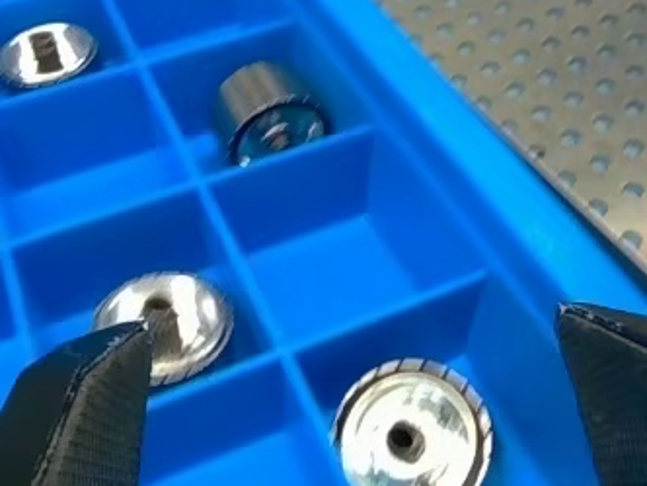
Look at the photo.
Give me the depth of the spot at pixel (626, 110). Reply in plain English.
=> I'd estimate 0.292 metres.
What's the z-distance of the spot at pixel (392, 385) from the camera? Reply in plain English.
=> I'd estimate 0.169 metres.
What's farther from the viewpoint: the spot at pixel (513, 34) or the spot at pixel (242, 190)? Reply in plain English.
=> That would be the spot at pixel (513, 34).
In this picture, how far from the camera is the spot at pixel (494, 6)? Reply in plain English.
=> 0.337 metres, roughly.
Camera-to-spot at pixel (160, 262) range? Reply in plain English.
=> It's 0.208 metres away.
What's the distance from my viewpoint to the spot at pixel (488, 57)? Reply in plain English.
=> Maybe 0.310 metres.
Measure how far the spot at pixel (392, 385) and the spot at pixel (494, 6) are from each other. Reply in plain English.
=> Close to 0.222 metres.
